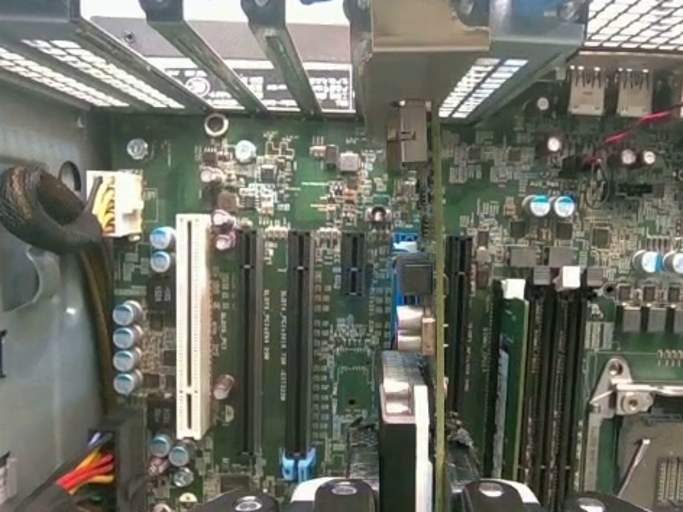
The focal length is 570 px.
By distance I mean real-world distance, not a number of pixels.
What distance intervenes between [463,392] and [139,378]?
0.13 meters

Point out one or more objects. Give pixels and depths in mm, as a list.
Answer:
- motherboard (308,204): 226 mm
- silver end bracket (416,51): 114 mm

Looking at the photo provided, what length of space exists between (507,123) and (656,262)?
79 mm

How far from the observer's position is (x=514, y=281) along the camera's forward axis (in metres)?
0.20

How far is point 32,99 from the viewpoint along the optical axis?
0.613 feet

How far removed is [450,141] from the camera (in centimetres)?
22.1

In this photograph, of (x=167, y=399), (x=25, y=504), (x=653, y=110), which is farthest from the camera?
(x=167, y=399)

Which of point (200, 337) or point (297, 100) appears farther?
point (200, 337)

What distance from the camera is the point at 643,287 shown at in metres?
0.22

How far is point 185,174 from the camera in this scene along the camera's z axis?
0.23 m

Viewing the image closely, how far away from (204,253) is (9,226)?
0.07 meters

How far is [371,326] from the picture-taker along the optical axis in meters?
0.23

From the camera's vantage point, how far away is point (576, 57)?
187 mm

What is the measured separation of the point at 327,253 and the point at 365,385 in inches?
2.18

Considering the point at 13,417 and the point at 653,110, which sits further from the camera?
the point at 653,110

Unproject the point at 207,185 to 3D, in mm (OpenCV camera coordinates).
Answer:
(-51, -27, 223)

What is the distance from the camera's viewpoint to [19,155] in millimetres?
182

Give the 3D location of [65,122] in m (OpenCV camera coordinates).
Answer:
(-0.097, -0.047, 0.208)
